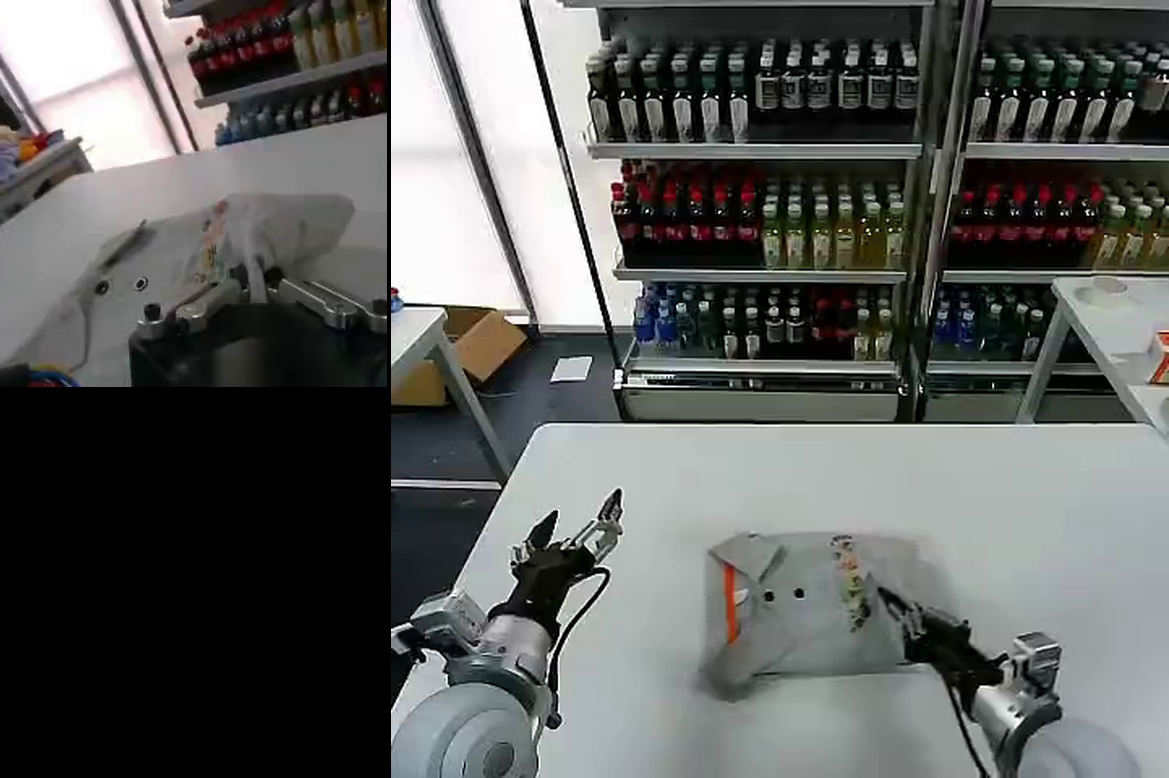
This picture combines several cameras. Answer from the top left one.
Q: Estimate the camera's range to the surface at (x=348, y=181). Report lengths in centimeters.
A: Maybe 36 cm.
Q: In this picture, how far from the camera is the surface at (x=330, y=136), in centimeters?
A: It's about 48 cm away.
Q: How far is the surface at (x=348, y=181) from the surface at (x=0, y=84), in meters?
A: Looks like 3.12 m.
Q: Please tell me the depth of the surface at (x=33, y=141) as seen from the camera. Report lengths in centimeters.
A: That's 149 cm.
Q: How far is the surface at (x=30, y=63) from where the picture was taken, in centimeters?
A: It's roughly 273 cm from the lens.
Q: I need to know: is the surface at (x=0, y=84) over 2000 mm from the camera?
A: yes
